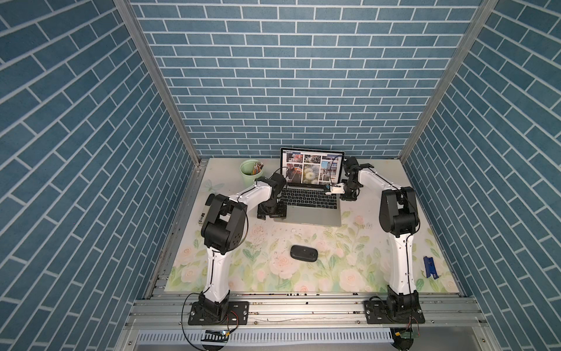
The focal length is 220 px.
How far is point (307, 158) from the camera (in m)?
1.023
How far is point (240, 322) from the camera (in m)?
0.729
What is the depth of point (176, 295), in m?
0.812
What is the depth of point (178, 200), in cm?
108.8
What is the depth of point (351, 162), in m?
0.914
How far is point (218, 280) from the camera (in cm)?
60.6
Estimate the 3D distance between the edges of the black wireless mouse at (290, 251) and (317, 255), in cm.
11.2
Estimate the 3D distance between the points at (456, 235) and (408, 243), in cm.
39.6
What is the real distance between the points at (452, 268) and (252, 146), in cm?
109.2
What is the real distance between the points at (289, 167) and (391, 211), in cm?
54.6
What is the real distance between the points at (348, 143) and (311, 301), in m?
0.787
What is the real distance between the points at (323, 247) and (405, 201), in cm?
40.4
